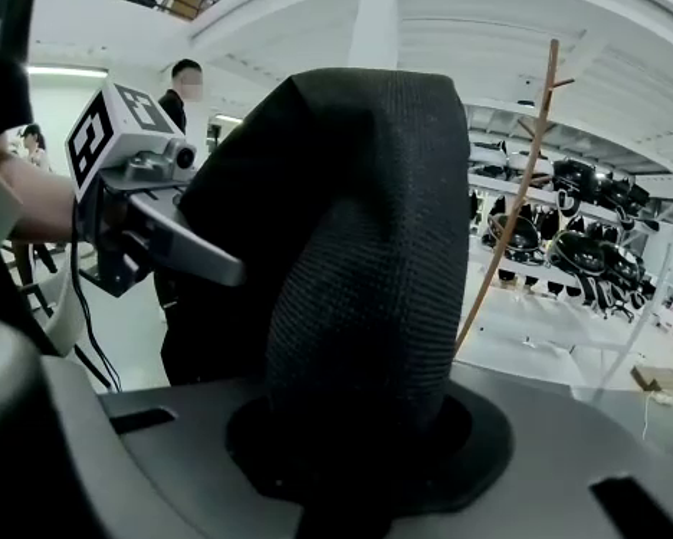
Relative to the camera, the spot at pixel <222, 259> sits at a depth of 13.6 centimetres.
Relative to the camera, the rack at <511, 189> sits at a depth of 84.4 centimetres.
Relative to the camera, the spot at pixel <227, 66> sits at a depth of 220.4 centimetres.
Relative to the camera, the spot at pixel <489, 311> sits at a depth of 123.3 centimetres.
Relative to the camera, the spot at pixel <409, 56> sits at a depth of 171.8 centimetres.
Relative to the camera, the spot at pixel <512, 108> sits at a depth of 69.7 centimetres.
